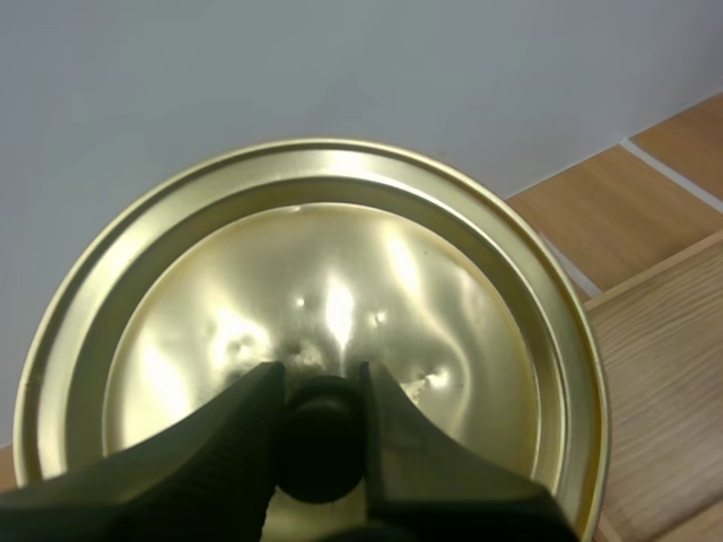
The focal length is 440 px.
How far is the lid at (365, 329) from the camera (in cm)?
13.3
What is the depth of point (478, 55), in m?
0.329
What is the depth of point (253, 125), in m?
0.290
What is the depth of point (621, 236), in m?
0.426
